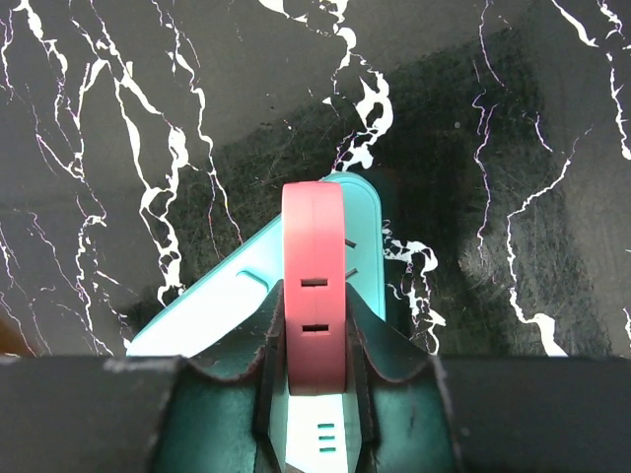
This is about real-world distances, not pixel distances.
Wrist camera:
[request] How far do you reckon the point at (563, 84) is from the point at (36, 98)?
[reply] roughly 28 centimetres
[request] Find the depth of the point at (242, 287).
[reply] roughly 16 centimetres
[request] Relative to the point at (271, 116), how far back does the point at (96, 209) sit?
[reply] roughly 4 centimetres
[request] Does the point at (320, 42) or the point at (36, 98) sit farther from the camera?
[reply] the point at (36, 98)
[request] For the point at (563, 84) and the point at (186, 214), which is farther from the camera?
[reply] the point at (186, 214)
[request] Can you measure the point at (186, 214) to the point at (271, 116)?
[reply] roughly 7 centimetres
